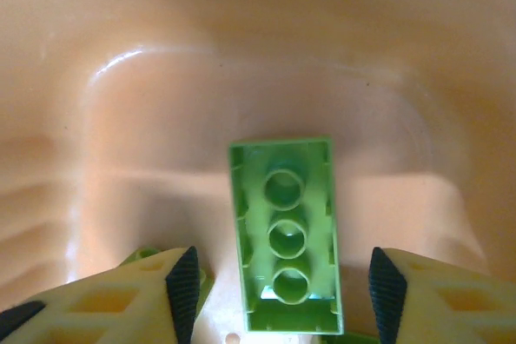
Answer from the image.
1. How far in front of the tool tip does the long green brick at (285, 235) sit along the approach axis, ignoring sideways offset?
Approx. 1.6cm
